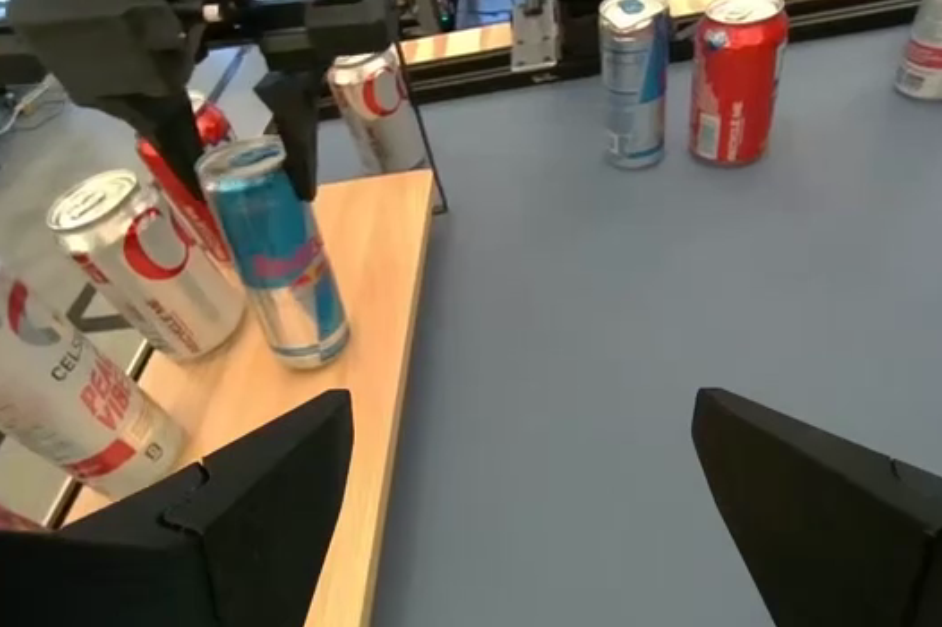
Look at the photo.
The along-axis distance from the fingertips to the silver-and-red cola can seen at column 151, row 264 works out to 23.6 cm.
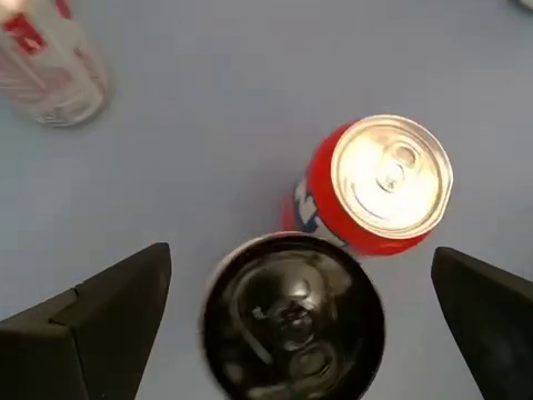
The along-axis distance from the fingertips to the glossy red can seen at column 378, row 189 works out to 5.0 cm.
